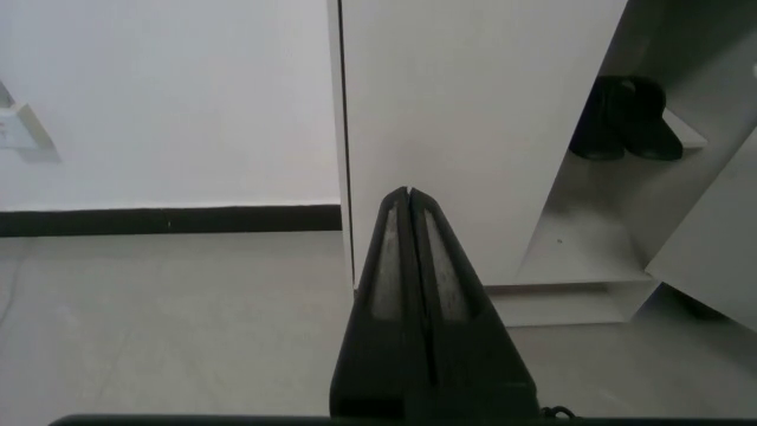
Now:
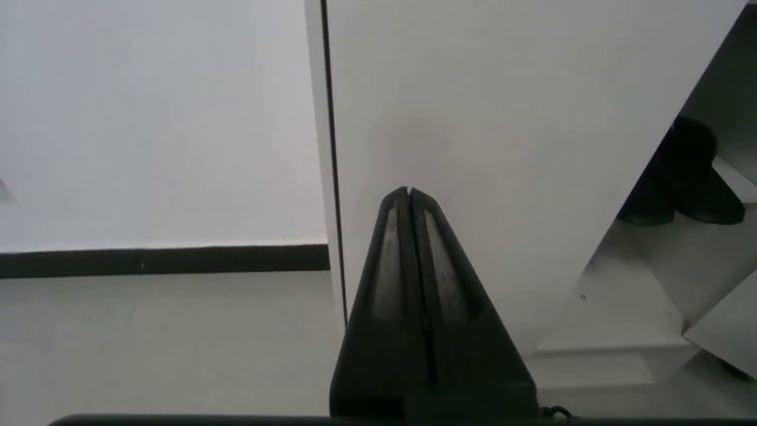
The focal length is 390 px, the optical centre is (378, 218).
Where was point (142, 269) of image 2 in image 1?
[169, 228]
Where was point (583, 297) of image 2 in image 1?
[559, 241]
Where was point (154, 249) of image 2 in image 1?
[180, 208]
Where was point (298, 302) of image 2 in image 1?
[309, 255]
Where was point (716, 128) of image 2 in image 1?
[666, 89]
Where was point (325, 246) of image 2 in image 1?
[338, 209]
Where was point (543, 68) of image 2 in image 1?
[503, 13]
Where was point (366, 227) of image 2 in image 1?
[373, 147]
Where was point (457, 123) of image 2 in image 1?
[442, 58]
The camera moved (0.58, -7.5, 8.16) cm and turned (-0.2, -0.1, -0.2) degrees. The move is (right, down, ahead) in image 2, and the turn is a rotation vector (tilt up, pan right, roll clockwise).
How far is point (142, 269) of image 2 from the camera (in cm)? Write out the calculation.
In image 1: (169, 228)
Lens distortion: small
Corrected for the turn = (169, 228) rotated by (0.2, 0.1, 0.2) degrees = (170, 226)
Parallax in y = 226 - 269 = -43 px
Pixels from centre = 226 - 218 = 8 px
Depth = (focal length · move down - pixels from centre · move ahead) / parallax = (390 · (-7.5) - 8 · 8.16) / (-43) = (-2925 - 65.28) / (-43) = -2990.28 / (-43) = 69.5 cm
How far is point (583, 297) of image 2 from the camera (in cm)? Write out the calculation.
In image 1: (559, 241)
Lens distortion: small
Corrected for the turn = (559, 241) rotated by (0.2, 0.1, 0.2) degrees = (560, 240)
Parallax in y = 240 - 297 = -57 px
Pixels from centre = 240 - 218 = 22 px
Depth = (focal length · move down - pixels from centre · move ahead) / parallax = (390 · (-7.5) - 22 · 8.16) / (-57) = (-2925 - 179.52) / (-57) = -3104.52 / (-57) = 54.5 cm
